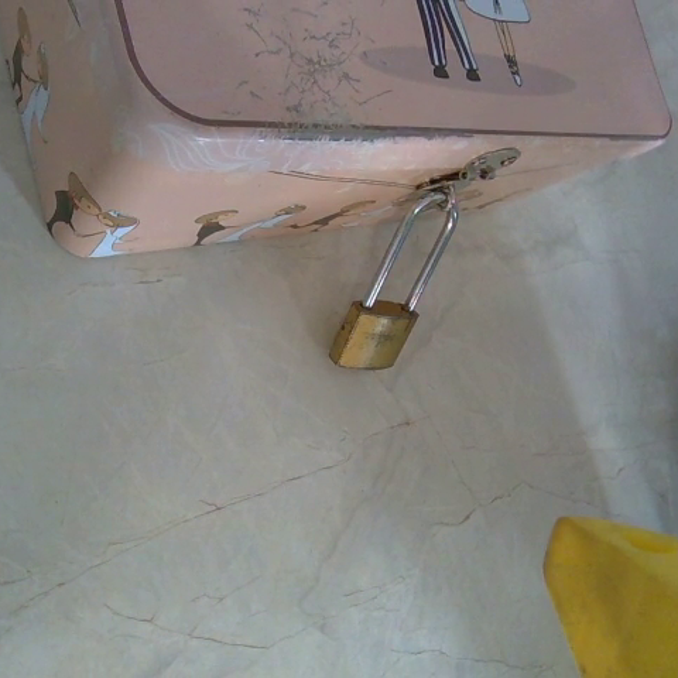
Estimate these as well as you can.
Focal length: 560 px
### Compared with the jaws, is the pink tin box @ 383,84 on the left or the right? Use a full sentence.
With respect to the fingers, the pink tin box @ 383,84 is located on the right.

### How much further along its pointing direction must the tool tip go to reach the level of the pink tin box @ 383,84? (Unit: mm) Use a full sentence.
Along where the gripper points, the separation between its tips and the pink tin box @ 383,84 is 85 mm.

